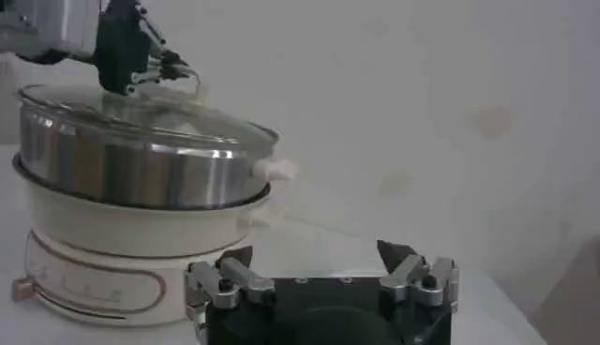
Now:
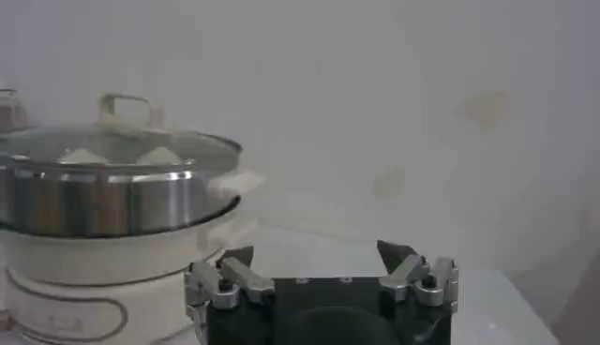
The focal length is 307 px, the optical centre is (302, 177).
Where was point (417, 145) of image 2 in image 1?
[426, 150]
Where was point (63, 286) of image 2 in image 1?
[102, 255]
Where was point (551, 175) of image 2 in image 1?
[542, 190]
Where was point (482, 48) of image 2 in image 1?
[497, 66]
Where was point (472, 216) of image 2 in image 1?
[468, 221]
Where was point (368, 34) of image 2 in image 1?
[394, 37]
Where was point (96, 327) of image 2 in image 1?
[132, 300]
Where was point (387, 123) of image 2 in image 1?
[401, 125]
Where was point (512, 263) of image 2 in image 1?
[497, 268]
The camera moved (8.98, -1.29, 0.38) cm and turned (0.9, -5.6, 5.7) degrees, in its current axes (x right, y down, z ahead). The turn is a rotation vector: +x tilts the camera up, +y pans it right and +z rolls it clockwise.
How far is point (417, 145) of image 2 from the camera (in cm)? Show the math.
Match in image 1: (426, 150)
Lens distortion: small
With the camera's turn undone = (426, 150) rotated by (-0.9, 5.6, -5.7) degrees = (459, 139)
Disparity in x = 459 − 417 = 42 px
Pixels from centre = 459 − 302 = 157 px
Depth = (focal length × move right − pixels from centre × move ahead) ÷ disparity = (307 × 8.98 − 157 × 0.38) ÷ 42 = (2756.86 − 59.66) ÷ 42 = 2697.2 ÷ 42 = 64.2 cm
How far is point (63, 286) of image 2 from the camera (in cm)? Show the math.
Match in image 1: (102, 255)
Lens distortion: small
With the camera's turn undone = (102, 255) rotated by (-0.9, 5.6, -5.7) degrees = (150, 273)
Disparity in x = 150 − 63 = 87 px
Pixels from centre = 150 − 302 = -152 px
Depth = (focal length × move right − pixels from centre × move ahead) ÷ disparity = (307 × 8.98 − (-152) × 0.38) ÷ 87 = (2756.86 − (-57.76)) ÷ 87 = 2814.62 ÷ 87 = 32.4 cm
